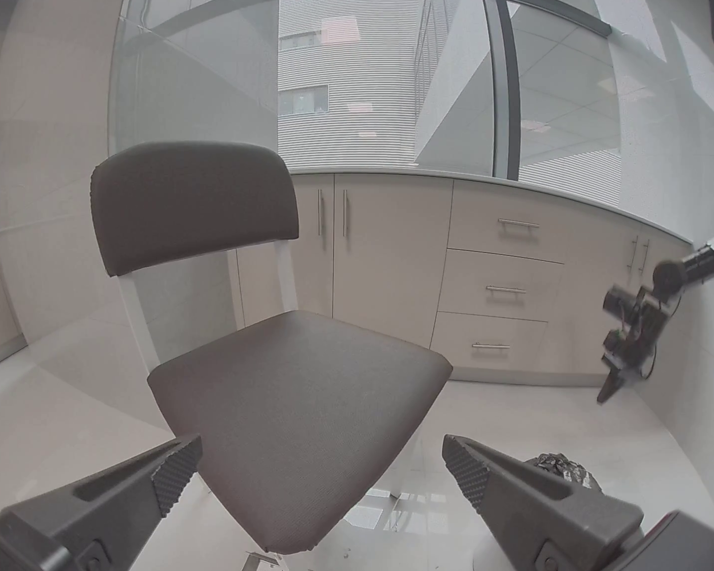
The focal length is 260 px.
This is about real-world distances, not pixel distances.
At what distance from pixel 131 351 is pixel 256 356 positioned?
53.1 centimetres

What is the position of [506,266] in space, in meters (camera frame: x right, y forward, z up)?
(0.513, 0.834, 0.072)

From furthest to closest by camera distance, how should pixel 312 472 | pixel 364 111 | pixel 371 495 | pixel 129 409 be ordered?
1. pixel 364 111
2. pixel 129 409
3. pixel 371 495
4. pixel 312 472

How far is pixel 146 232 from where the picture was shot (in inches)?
11.68

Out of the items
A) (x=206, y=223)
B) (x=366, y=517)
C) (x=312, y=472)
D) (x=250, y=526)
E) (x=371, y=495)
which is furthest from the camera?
(x=371, y=495)

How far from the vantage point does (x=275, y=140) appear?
4.101ft

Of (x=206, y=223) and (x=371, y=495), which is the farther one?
(x=371, y=495)

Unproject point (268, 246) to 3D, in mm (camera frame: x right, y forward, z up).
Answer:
(-314, 893, 144)

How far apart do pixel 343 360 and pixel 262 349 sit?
0.140m

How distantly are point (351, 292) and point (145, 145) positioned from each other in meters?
0.743

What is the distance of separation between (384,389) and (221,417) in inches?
8.36

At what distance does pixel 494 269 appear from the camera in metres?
0.842

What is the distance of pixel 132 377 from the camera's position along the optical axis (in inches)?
23.05

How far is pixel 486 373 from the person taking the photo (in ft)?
3.351

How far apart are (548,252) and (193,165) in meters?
1.028

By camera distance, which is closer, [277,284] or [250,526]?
[250,526]

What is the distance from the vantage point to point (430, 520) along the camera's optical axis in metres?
0.483

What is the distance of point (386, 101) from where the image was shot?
1.187m

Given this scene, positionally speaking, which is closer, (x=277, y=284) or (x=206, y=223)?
(x=206, y=223)

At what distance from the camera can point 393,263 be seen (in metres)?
0.877

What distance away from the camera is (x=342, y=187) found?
0.814 meters

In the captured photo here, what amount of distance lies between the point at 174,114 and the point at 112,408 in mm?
1076

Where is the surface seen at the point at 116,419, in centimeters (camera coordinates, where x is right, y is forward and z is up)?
(-87.3, 60.8, -47.9)
